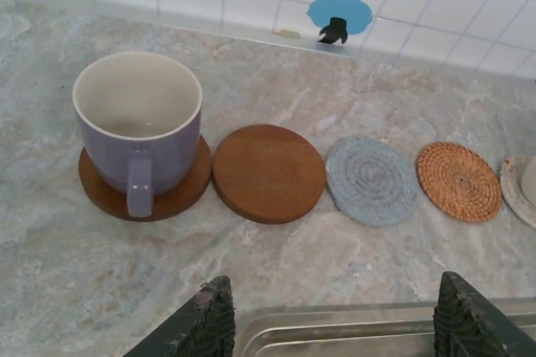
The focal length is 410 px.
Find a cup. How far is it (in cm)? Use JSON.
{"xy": [136, 101], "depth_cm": 34.4}
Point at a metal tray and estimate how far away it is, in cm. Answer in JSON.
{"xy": [338, 356], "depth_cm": 32.1}
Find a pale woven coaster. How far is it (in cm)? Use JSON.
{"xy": [371, 178], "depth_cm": 43.1}
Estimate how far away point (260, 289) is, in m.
0.335
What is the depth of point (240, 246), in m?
0.352
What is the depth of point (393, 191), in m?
0.430
